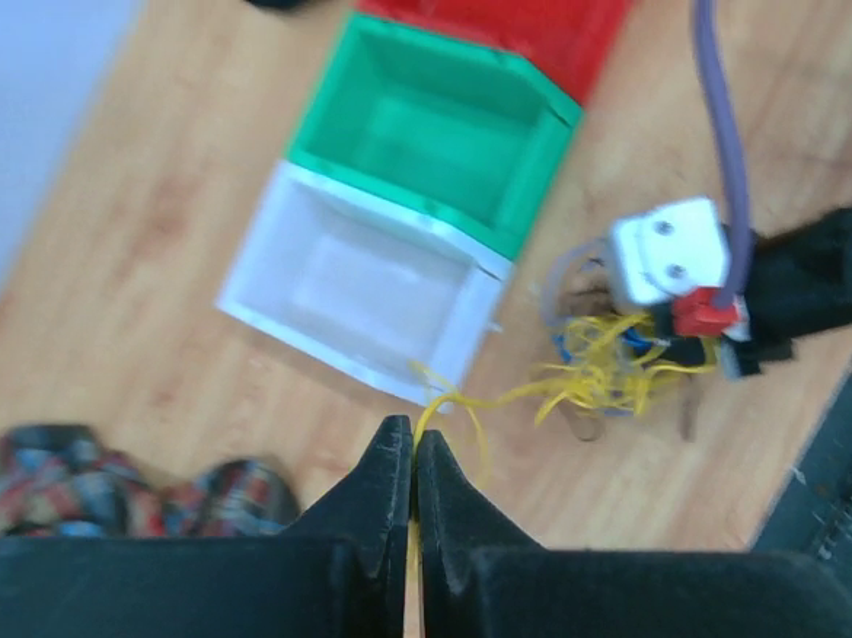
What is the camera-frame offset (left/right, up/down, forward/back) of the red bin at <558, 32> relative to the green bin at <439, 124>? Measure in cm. right by 8.6 centimeters, up by 4.8 centimeters and back by 5.5 centimeters
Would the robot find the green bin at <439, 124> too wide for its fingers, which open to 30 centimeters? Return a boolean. false
